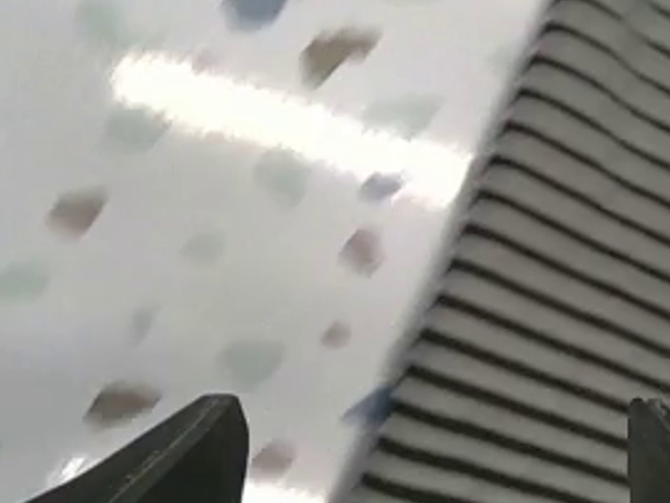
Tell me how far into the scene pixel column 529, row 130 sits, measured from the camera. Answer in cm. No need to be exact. approximately 25 cm
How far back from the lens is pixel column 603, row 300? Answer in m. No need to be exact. approximately 0.26 m
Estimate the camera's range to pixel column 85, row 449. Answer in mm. approximately 228 mm
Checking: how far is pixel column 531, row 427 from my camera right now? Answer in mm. approximately 258 mm
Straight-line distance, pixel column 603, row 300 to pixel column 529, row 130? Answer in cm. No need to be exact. approximately 5 cm
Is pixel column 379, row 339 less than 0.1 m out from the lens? no
